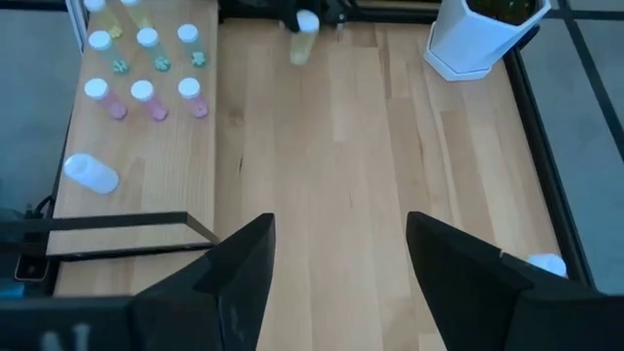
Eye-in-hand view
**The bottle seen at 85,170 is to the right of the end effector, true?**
no

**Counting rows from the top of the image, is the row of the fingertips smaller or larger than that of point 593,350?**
The row number is smaller for the fingertips.

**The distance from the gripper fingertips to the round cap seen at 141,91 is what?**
I'd put it at 14.8 inches.

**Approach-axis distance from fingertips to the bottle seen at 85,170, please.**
9.3 inches more.

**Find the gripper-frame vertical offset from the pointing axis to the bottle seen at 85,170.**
It's 2.5 inches down in the gripper's frame.

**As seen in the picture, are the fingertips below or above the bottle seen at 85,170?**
In the picture, the fingertips are below the bottle seen at 85,170.

